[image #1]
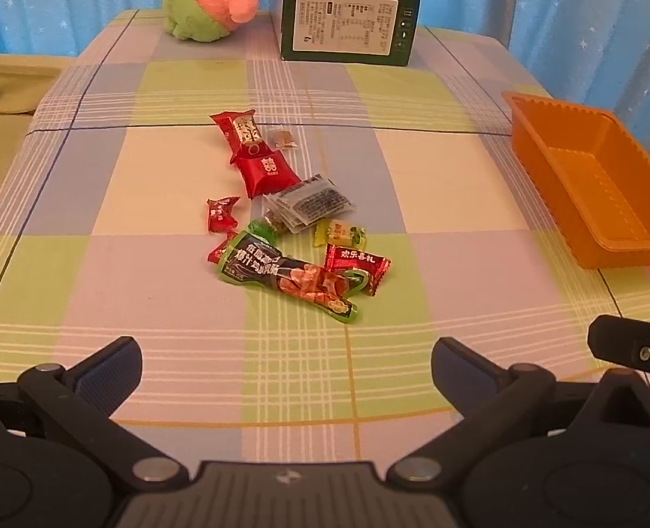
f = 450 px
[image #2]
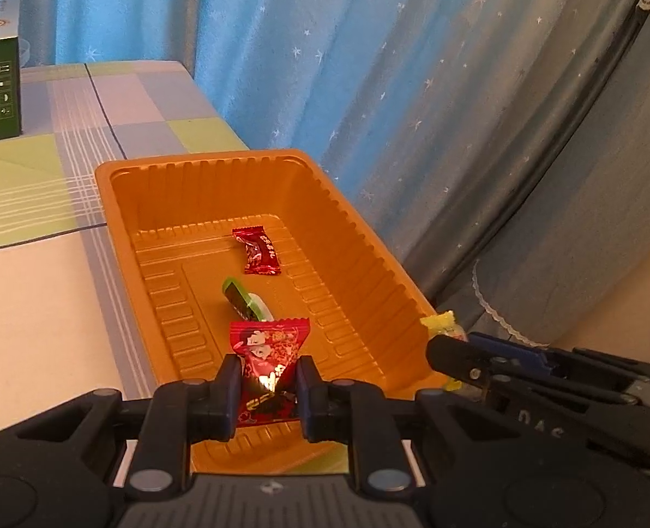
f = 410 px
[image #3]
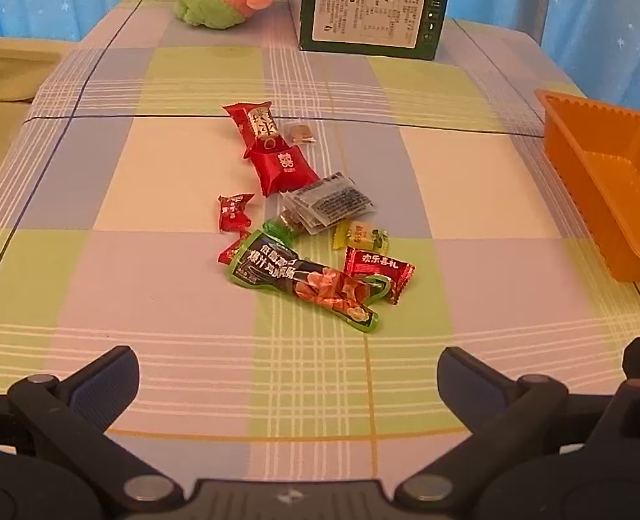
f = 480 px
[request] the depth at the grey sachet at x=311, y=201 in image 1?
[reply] 0.386 m.
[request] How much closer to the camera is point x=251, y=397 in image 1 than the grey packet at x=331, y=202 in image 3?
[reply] 0.084 m.
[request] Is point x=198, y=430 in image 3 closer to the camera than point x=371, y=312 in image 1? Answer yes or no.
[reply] Yes.
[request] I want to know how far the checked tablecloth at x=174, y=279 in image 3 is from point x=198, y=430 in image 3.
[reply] 0.122 m.
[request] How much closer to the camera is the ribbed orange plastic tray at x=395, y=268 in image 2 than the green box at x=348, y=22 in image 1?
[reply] 0.245 m.
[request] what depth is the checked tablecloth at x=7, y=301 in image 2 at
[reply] 0.246 m.
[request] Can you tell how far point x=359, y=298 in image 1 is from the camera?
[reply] 0.365 m.
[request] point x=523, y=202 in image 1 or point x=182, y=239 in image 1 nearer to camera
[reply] Point x=182, y=239 in image 1.
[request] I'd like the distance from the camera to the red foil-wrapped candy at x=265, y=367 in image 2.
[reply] 0.143 m.
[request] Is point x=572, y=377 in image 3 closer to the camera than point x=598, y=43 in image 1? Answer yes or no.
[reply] Yes.
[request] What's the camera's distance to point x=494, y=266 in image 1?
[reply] 0.407 m.
